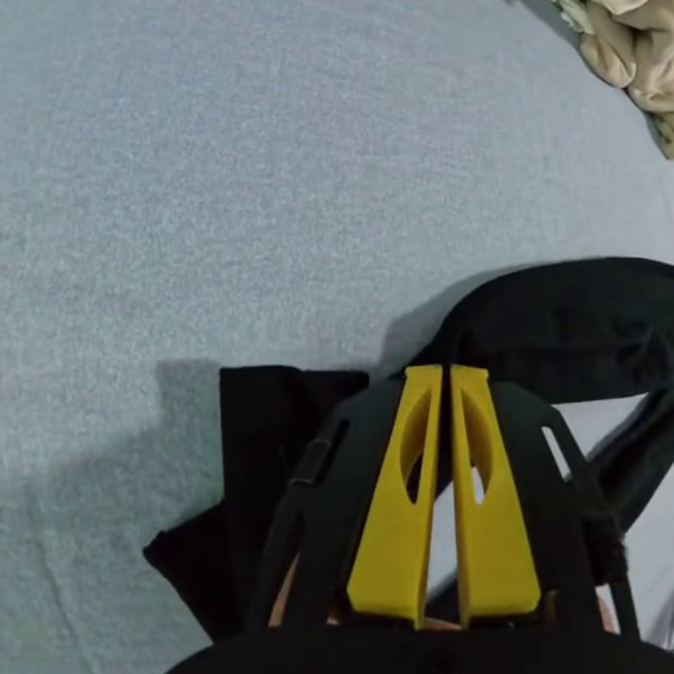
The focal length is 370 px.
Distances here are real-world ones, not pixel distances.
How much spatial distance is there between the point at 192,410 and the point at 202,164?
13.4 centimetres

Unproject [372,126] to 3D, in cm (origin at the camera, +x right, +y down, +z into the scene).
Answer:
(1.8, -14.8, 24.4)

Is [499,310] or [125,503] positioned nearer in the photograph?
[125,503]

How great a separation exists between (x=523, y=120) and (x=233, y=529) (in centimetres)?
40.8

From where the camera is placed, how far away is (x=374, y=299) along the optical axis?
230 millimetres

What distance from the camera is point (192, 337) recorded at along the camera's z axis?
19.3 centimetres

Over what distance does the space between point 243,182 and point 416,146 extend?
5.06 inches

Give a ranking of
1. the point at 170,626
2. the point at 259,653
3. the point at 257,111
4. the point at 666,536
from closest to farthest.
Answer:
the point at 259,653 < the point at 170,626 < the point at 257,111 < the point at 666,536

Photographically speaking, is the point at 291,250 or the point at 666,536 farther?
the point at 666,536

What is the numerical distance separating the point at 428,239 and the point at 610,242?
0.26 meters

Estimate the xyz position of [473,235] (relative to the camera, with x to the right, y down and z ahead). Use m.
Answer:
(0.099, -0.078, 0.264)

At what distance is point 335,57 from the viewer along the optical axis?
238mm

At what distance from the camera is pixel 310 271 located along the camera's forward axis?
21.9cm

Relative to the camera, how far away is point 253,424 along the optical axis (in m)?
0.19

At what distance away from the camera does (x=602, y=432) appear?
0.30 m

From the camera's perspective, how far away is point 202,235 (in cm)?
20.0

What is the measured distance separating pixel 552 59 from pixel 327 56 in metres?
0.32

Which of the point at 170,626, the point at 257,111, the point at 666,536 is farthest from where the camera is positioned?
the point at 666,536

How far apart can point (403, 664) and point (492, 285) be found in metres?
0.25

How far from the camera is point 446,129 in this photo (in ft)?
0.88

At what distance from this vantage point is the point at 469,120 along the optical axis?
0.28 meters

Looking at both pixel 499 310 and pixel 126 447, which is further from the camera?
pixel 499 310

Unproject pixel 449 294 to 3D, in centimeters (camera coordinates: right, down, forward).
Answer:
(7.7, -3.0, 25.1)
